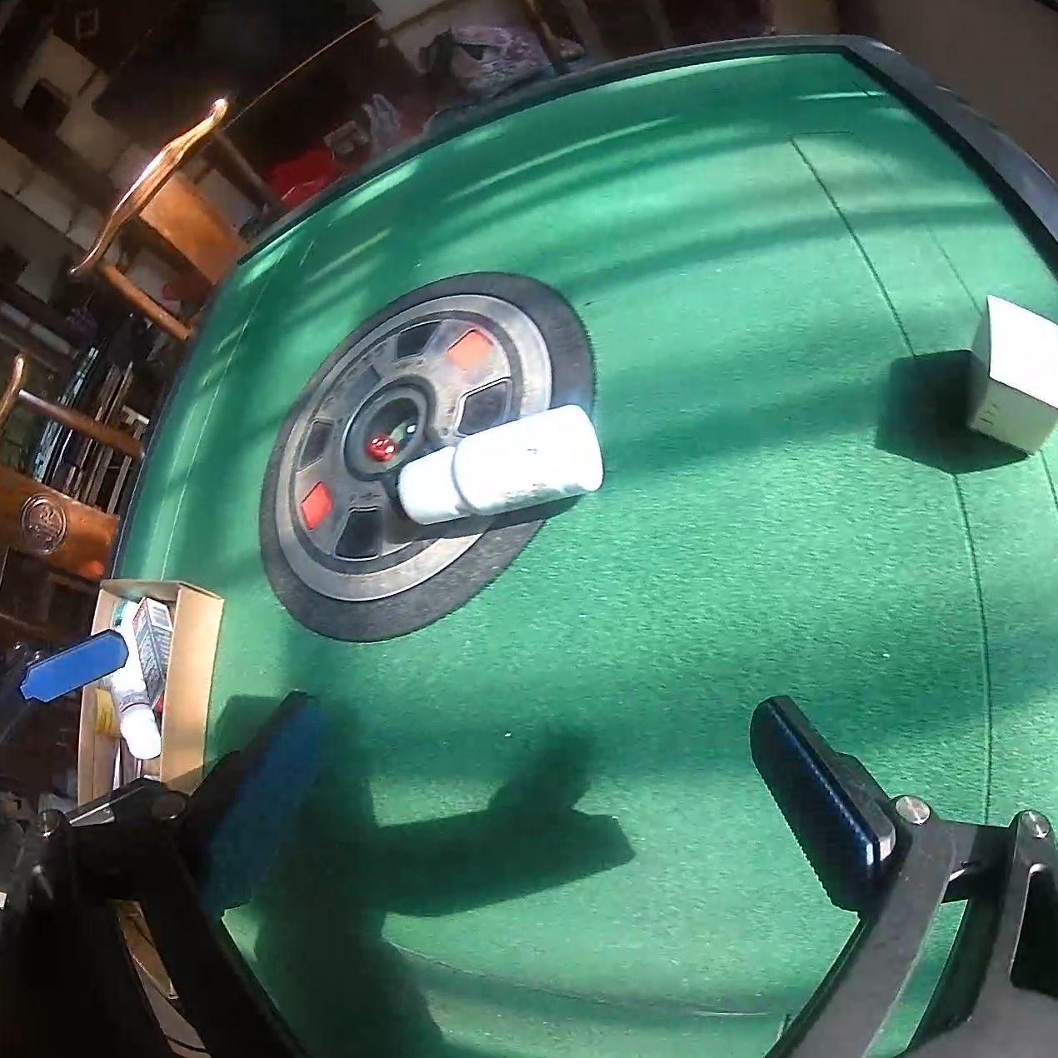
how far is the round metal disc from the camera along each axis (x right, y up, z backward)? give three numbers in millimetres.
(-40, 105, -263)
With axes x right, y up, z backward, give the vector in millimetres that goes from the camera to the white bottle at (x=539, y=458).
(0, 32, -182)
